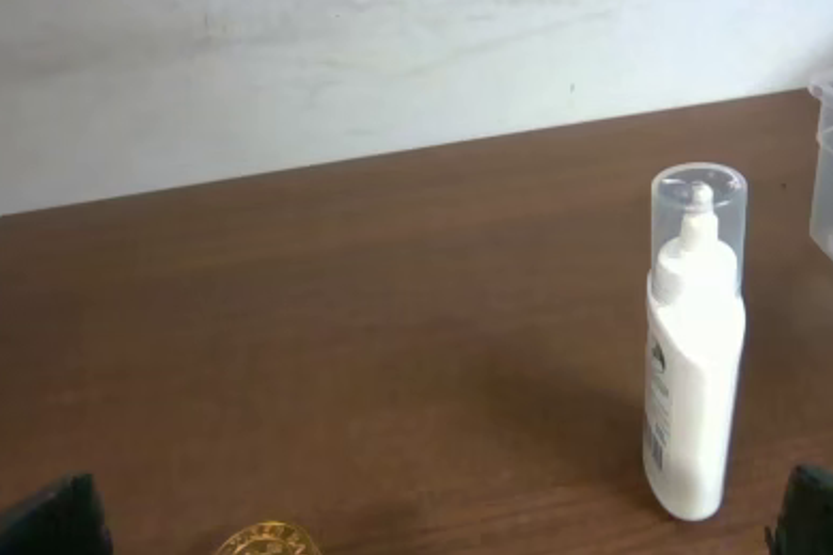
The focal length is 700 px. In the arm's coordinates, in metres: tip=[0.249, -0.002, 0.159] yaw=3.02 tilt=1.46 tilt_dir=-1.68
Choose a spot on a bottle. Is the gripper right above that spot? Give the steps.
Bottle: pixel (695, 310)
Where the gripper would land: below the picture
Error right in the picture ≈ 0.074 m
Error up in the picture ≈ 0.120 m
Picture right, in the arm's axes = (cos(yaw), sin(yaw)) = (cos(3.02), sin(3.02)) = (-0.993, 0.121)
Picture up, in the arm's axes = (-sin(yaw), cos(yaw)) = (-0.121, -0.993)
Move = error right · picture right + error up · picture up = 0.074 · (-0.993, 0.121) + 0.120 · (-0.121, -0.993) = (-0.088, -0.110) m
New position = tip + move = (0.249, -0.002) + (-0.088, -0.110) = (0.161, -0.112) m
Distance to move = √((-0.088)² + (-0.110)²) = 0.141 m
Lined up (within 0.02 m)? 0.141 ≥ 0.02, so no
